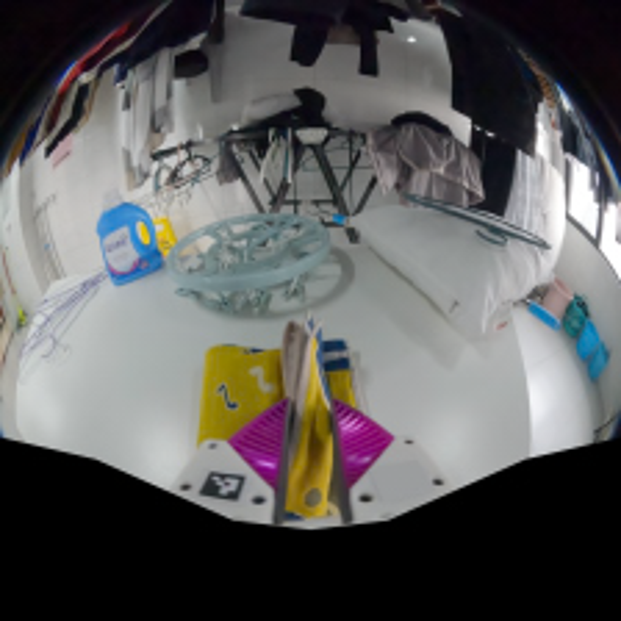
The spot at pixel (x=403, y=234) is 4 in above the tabletop.
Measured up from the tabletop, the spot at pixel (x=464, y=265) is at 4 in.
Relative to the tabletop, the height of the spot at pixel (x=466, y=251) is 5 in.
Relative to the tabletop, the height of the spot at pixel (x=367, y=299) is 0 in.
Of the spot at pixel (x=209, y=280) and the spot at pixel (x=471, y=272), the spot at pixel (x=209, y=280) is lower.
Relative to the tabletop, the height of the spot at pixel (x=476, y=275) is 4 in.
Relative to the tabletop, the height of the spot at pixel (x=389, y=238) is 3 in.
